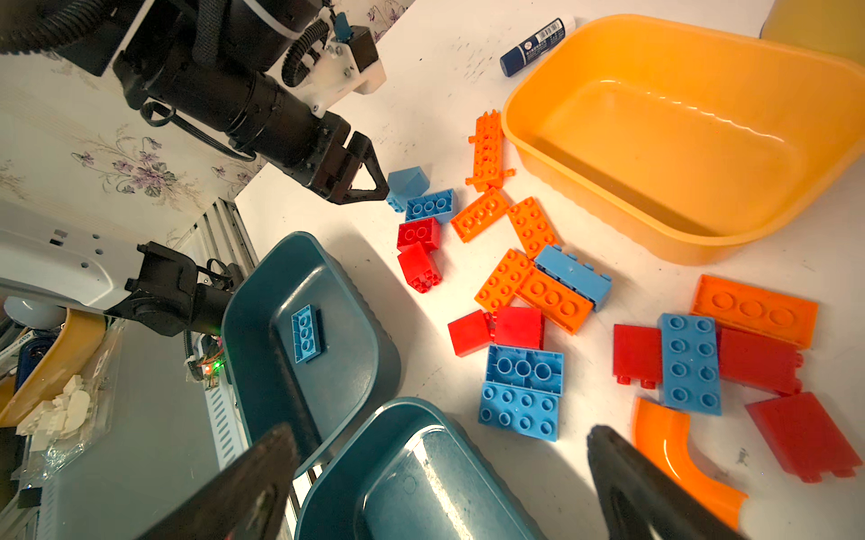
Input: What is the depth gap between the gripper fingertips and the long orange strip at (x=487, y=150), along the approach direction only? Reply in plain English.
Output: It's 33.0 cm.
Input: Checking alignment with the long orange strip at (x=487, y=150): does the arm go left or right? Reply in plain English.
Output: Hmm, right.
